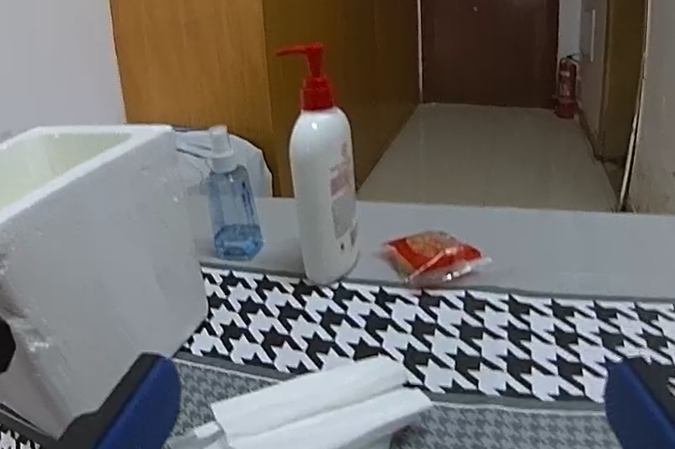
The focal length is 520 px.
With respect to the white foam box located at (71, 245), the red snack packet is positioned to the right in the frame.
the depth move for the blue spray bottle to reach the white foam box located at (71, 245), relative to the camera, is closer
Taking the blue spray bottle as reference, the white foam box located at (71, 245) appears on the left side in the photo.
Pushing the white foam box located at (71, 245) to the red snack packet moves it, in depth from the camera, farther
